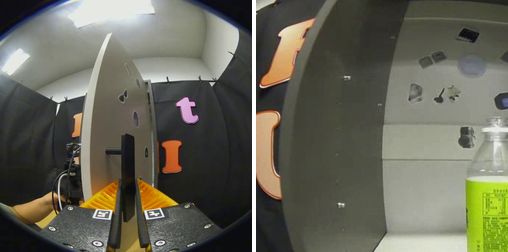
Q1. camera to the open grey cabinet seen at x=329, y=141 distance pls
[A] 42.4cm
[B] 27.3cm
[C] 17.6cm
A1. [B]

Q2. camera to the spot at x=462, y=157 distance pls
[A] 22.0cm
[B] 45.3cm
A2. [B]

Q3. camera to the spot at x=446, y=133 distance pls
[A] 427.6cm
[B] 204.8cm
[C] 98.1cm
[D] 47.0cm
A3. [D]

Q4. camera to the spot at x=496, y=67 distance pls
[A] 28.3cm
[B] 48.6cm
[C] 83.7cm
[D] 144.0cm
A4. [B]

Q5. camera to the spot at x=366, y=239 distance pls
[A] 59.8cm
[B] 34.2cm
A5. [B]

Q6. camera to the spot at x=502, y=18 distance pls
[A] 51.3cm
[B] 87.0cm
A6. [A]

